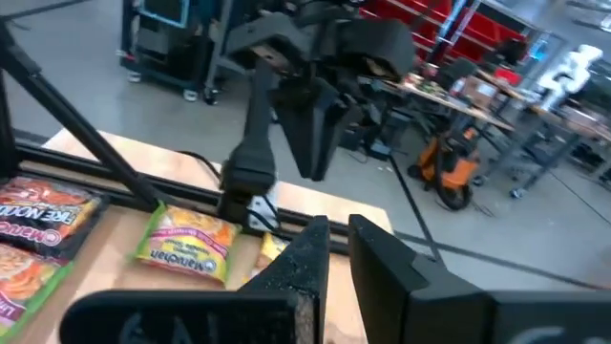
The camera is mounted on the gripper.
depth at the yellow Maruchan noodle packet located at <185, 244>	46 cm.
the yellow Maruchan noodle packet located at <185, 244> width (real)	12 cm.
